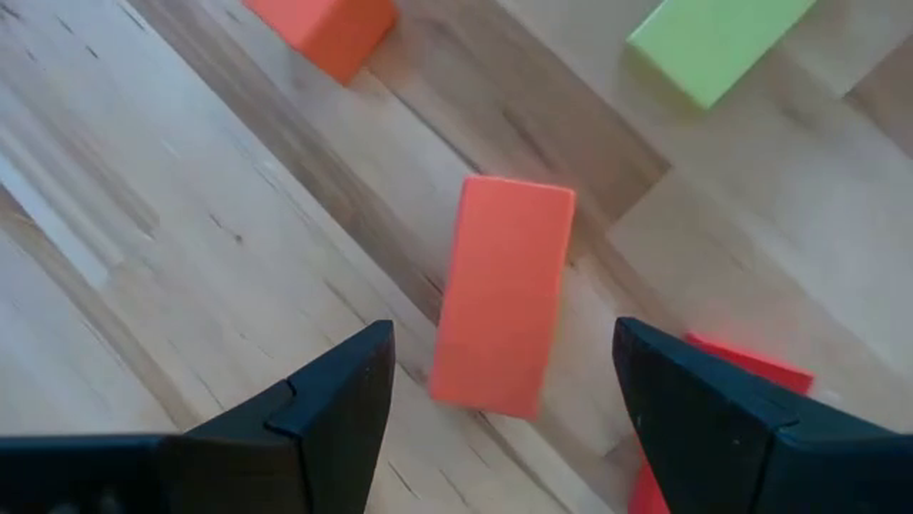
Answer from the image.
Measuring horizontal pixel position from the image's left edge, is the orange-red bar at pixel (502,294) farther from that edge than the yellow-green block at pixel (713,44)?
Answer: no
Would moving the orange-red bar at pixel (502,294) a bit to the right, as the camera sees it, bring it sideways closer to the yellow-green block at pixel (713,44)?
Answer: yes
